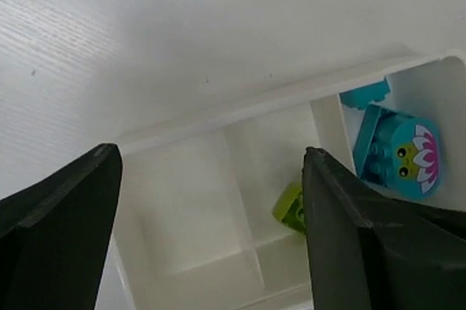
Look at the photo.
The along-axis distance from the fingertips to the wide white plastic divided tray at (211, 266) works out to 70 mm.
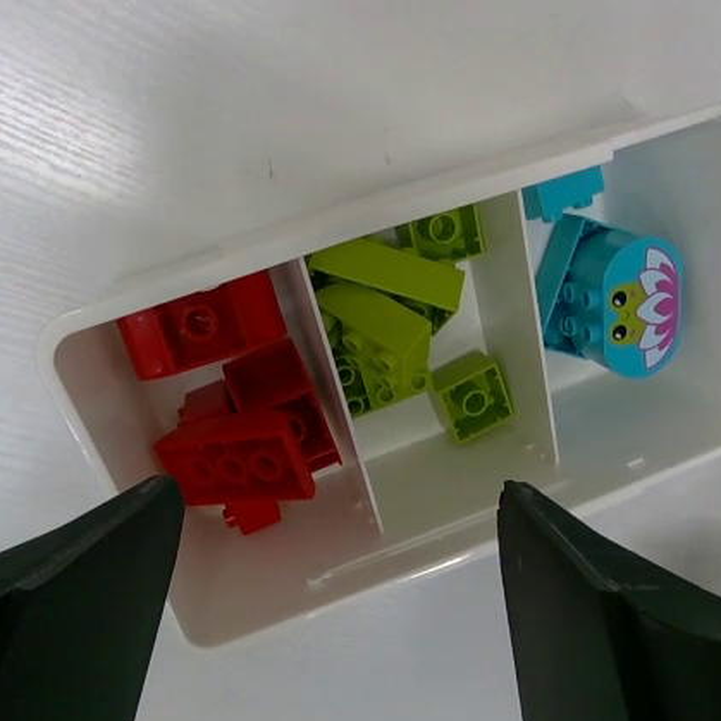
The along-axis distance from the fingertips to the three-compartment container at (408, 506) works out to 81 mm.
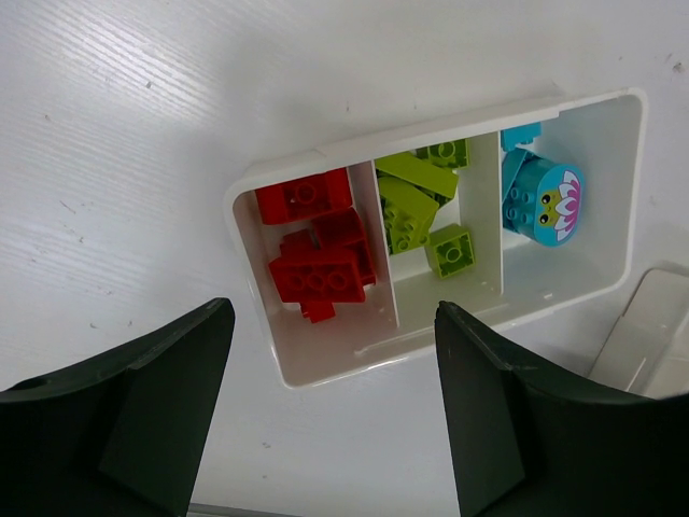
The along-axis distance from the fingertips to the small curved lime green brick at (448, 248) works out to 143 mm.
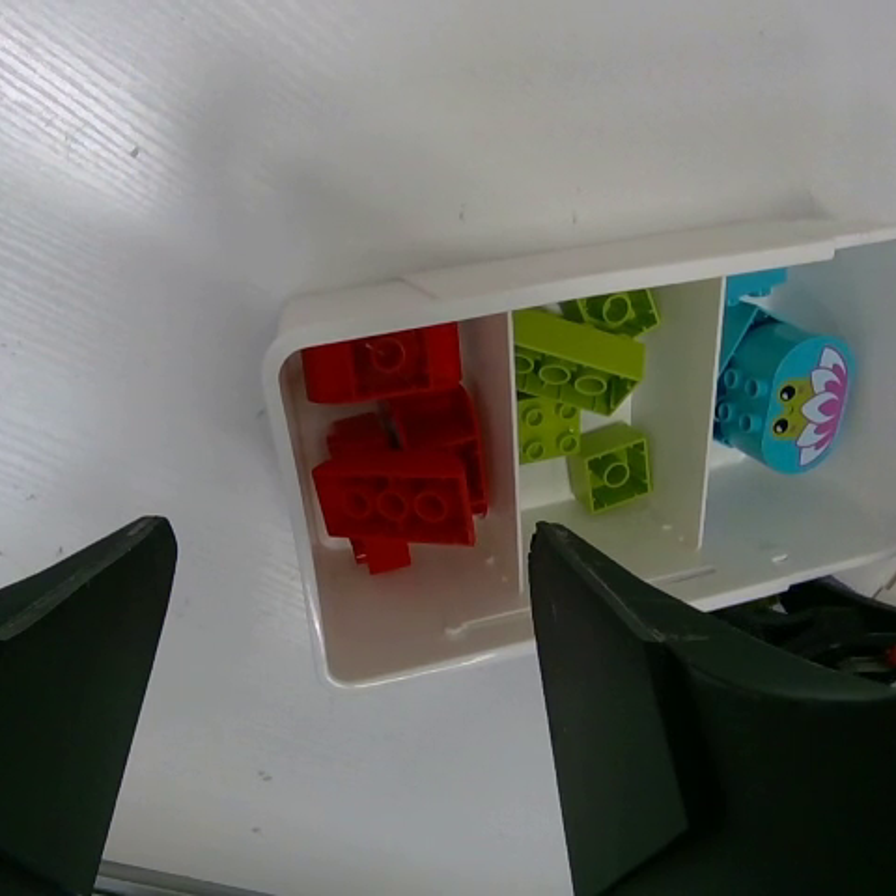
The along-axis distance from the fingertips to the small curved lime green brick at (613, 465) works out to 137 mm.
